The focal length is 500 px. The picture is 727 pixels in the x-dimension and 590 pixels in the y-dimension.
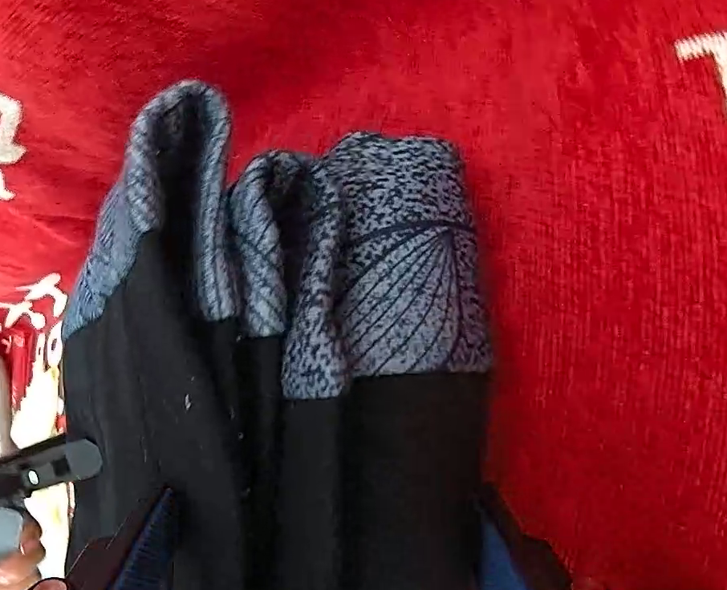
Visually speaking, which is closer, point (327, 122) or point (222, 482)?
point (222, 482)

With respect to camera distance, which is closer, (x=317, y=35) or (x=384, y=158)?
(x=384, y=158)

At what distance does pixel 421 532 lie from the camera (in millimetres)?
95

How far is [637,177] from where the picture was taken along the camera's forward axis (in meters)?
0.096

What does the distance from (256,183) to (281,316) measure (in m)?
0.030

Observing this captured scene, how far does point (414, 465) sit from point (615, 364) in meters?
0.049

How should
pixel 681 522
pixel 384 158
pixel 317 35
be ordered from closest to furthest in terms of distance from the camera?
pixel 681 522
pixel 384 158
pixel 317 35

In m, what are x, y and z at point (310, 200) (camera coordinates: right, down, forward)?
(-0.012, -0.022, 0.112)

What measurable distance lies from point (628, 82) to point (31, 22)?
193mm

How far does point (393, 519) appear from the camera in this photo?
3.77 inches

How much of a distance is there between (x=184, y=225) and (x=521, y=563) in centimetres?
10.1

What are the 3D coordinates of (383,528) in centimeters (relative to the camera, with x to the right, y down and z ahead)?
(0.5, 4.9, 9.6)

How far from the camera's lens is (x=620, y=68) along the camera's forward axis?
0.329 ft

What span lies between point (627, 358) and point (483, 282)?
42 mm

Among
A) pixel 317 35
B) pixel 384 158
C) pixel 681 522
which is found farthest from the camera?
pixel 317 35

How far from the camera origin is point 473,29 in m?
0.134

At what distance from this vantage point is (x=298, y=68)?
18.2 cm

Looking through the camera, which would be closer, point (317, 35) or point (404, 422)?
point (404, 422)

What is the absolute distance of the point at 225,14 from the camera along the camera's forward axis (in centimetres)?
14.8

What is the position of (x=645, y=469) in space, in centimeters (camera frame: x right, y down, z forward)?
(6.0, 3.4, 8.7)

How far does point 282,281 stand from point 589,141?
7.9 cm

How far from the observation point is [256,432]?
9.9 centimetres

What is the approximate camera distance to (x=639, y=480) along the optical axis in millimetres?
87
